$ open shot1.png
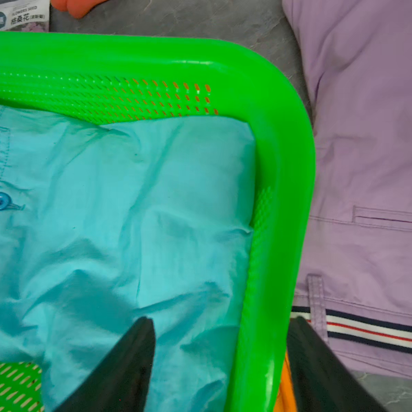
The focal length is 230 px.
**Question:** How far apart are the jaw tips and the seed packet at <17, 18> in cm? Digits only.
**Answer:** 44.3

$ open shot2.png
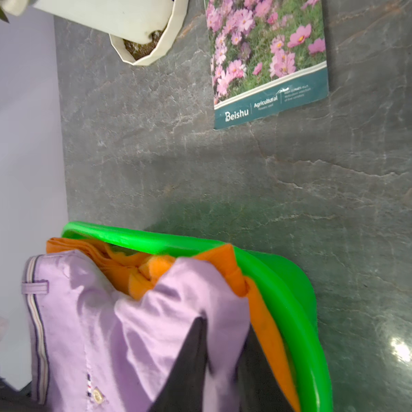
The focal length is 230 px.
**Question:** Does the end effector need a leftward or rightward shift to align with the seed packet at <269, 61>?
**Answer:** right

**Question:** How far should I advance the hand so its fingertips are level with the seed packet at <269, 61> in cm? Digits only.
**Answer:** 16.0

